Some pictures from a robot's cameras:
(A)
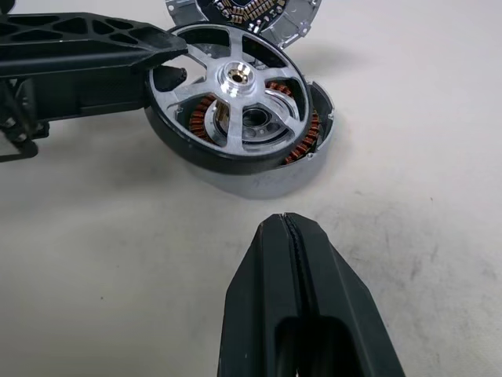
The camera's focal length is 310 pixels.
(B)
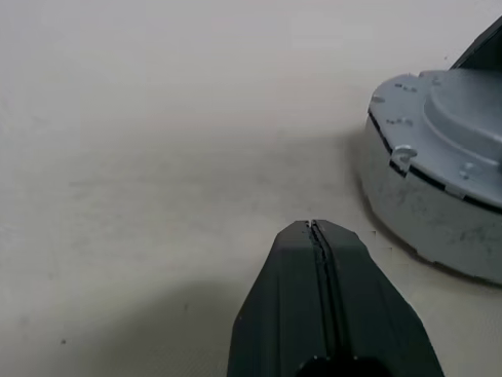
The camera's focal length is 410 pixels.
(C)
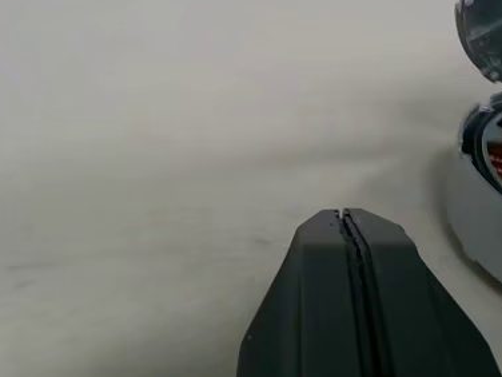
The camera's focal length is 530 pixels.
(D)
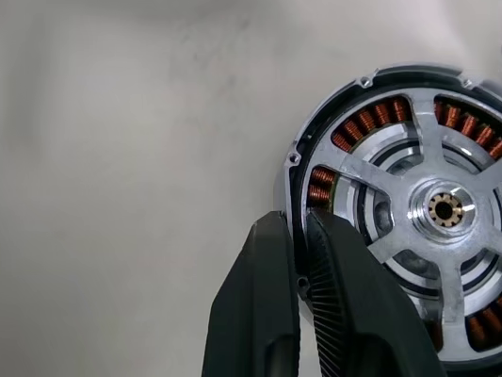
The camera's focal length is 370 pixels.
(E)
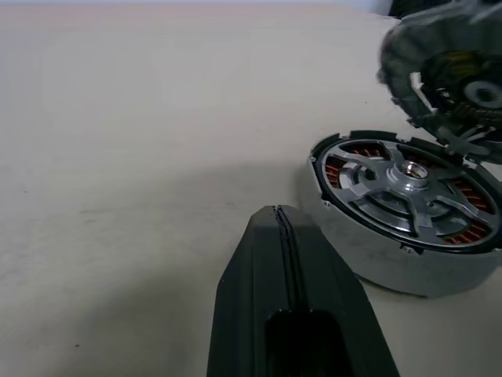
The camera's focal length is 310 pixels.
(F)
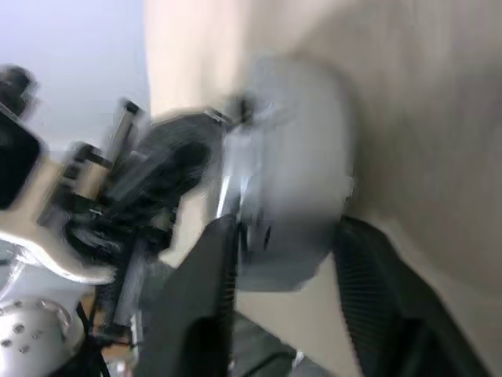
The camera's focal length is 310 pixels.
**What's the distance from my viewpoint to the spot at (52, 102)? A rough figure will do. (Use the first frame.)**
Estimated at 114 mm.

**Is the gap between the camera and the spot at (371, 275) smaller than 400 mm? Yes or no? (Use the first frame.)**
yes

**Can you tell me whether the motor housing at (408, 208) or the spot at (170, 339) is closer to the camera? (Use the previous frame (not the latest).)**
The spot at (170, 339) is nearer the lens.

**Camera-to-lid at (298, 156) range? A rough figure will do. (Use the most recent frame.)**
It's 79 mm away.

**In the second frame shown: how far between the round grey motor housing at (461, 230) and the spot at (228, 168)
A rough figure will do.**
My estimate is 90 mm.

